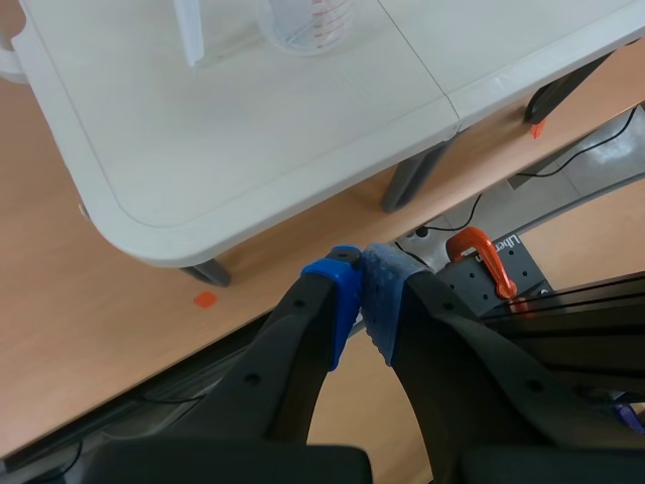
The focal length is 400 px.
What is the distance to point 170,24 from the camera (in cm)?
30.9

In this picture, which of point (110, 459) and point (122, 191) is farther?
point (122, 191)

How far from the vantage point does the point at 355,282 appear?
123mm

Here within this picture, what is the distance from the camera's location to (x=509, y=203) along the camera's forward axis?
1.278m

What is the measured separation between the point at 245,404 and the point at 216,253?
23.6 centimetres

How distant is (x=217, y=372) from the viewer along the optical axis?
0.522 metres

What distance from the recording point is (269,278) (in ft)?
1.619

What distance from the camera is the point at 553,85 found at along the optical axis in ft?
1.511

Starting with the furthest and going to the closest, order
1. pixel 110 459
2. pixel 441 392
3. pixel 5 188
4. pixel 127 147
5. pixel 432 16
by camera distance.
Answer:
pixel 5 188
pixel 432 16
pixel 127 147
pixel 441 392
pixel 110 459

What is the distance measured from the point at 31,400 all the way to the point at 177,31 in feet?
1.450

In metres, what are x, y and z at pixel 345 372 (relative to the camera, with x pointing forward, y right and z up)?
(0.459, 0.022, -0.142)

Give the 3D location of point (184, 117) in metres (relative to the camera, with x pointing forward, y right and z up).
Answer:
(0.291, -0.104, 0.098)

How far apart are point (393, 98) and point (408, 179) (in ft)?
0.391

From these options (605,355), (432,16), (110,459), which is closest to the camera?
(110,459)

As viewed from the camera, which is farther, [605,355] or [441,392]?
[605,355]

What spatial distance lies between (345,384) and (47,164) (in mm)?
477

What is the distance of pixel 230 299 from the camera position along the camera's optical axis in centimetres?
48.7

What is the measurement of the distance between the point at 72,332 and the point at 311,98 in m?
0.405

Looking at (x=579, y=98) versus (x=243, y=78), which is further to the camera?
(x=579, y=98)

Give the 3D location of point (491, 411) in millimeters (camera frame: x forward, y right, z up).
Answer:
(68, 29, -28)

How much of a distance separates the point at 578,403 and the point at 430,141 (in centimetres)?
27.4

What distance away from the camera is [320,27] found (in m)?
0.286

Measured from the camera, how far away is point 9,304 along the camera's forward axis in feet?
1.571
